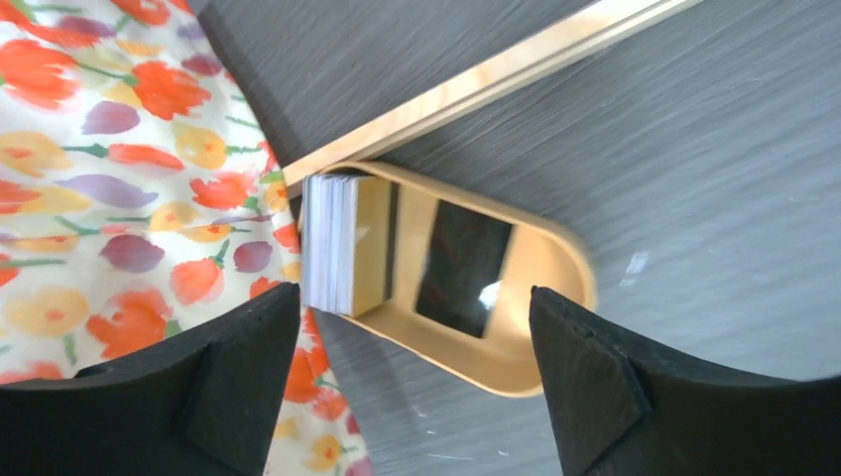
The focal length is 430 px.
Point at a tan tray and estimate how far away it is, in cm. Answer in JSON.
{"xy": [492, 361], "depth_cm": 27.8}
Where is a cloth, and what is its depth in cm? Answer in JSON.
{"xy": [150, 233], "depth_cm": 22.6}
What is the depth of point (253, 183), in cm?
27.8
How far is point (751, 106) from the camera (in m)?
0.211
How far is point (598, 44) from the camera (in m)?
0.219
